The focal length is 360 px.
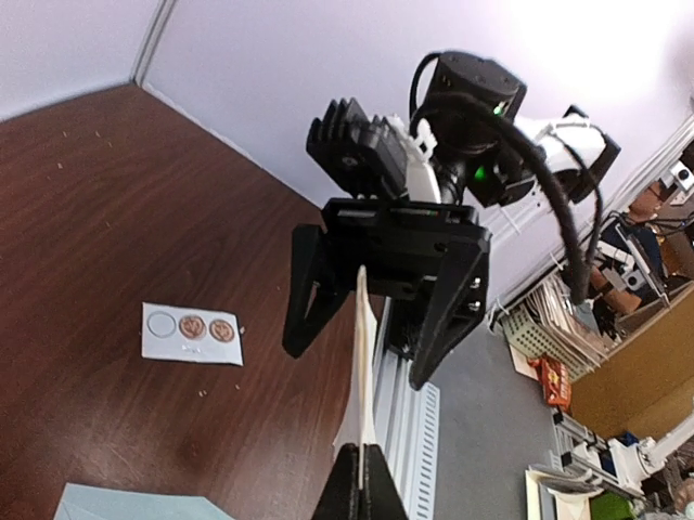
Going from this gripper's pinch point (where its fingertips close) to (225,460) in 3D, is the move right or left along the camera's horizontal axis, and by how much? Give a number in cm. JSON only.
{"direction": "left", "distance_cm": 12.7}

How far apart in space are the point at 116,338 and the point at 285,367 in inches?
7.83

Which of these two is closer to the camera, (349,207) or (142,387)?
(349,207)

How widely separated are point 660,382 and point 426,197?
9.196 feet

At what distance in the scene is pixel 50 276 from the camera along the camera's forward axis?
29.8 centimetres

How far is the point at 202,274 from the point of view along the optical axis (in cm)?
43.7

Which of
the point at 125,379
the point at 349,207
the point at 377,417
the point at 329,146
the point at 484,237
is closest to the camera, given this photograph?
the point at 329,146

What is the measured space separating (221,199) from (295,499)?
1.474ft

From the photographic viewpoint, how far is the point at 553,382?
2.424ft

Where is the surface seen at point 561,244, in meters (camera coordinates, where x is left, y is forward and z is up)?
(-0.453, 0.723, 0.059)

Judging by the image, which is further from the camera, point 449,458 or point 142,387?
point 449,458

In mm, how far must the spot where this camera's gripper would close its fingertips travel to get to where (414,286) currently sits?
154

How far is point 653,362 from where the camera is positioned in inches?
80.38

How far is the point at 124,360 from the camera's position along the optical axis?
304 millimetres

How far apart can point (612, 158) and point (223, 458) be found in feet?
1.869

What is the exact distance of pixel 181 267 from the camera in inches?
16.70

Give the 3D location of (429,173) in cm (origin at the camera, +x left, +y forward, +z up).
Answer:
(-5.0, 24.0, 6.6)

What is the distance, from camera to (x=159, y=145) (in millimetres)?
548

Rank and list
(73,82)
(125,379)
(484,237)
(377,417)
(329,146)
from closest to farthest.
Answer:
(329,146)
(484,237)
(125,379)
(377,417)
(73,82)

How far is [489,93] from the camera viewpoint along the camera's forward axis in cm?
19.5

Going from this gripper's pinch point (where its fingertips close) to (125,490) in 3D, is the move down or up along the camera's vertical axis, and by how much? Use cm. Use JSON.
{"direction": "down", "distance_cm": 13.1}

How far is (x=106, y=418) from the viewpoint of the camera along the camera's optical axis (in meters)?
0.257

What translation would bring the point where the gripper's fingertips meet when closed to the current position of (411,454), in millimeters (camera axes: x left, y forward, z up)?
(-71, 341, -187)

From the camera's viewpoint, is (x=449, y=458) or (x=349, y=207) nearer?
(x=349, y=207)

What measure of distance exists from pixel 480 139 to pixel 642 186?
2.104 feet

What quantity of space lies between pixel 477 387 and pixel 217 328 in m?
0.467

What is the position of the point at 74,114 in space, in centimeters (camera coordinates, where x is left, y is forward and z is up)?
(48.4, 45.8, 26.9)
